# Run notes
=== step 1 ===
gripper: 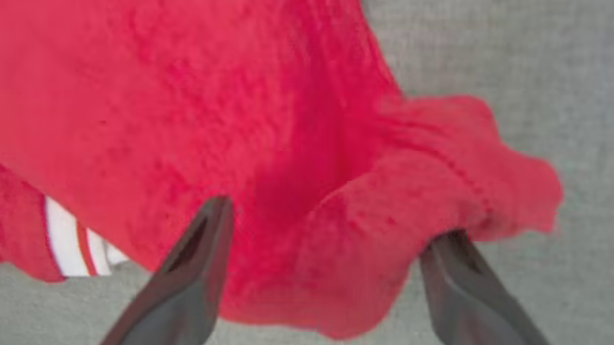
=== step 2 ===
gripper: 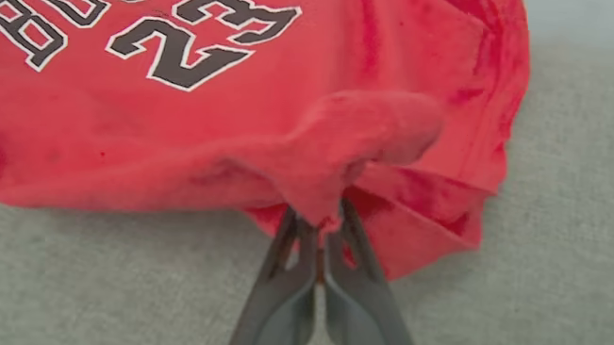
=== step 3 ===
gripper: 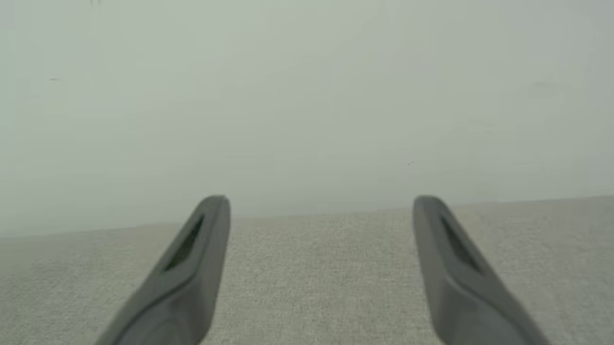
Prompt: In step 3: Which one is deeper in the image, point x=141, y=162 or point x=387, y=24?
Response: point x=141, y=162

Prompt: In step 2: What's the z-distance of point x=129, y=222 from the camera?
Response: 18.2 centimetres

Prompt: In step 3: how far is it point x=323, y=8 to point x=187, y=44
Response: 18.5 centimetres

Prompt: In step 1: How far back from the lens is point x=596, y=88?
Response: 13.1 centimetres

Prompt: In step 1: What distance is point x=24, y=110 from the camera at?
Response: 15.3 centimetres

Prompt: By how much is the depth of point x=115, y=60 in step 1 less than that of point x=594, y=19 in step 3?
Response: 36.8 centimetres

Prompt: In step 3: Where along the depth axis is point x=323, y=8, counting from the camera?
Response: 56.0 centimetres

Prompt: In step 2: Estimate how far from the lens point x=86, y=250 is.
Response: 17.5 centimetres

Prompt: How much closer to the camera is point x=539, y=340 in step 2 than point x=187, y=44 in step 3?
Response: 44.9 centimetres

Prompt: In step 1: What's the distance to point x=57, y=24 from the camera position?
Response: 14.5 centimetres

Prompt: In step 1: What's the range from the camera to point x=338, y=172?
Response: 13.3 centimetres

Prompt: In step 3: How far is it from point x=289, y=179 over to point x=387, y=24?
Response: 24.5 centimetres

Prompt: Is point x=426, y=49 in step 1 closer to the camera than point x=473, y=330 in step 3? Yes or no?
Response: no

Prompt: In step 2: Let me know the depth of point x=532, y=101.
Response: 23.7 centimetres

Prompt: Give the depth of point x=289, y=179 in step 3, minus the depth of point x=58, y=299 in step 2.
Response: 49.2 centimetres

